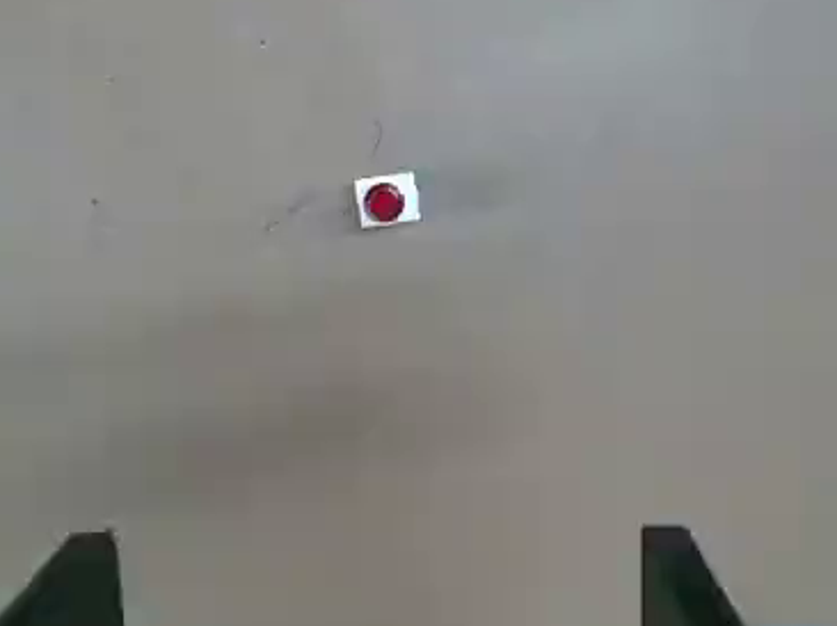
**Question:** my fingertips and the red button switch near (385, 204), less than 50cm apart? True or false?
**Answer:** True

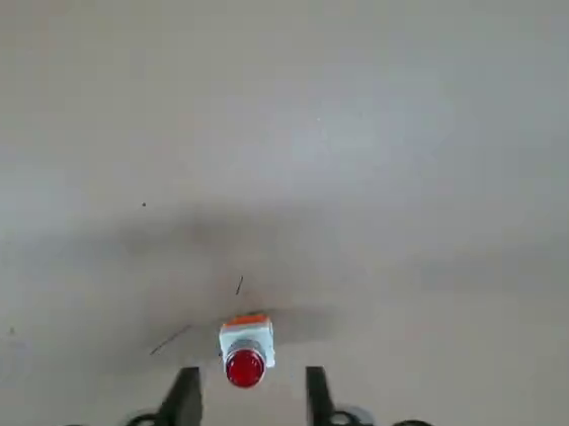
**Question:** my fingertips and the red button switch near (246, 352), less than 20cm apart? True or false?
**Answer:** True

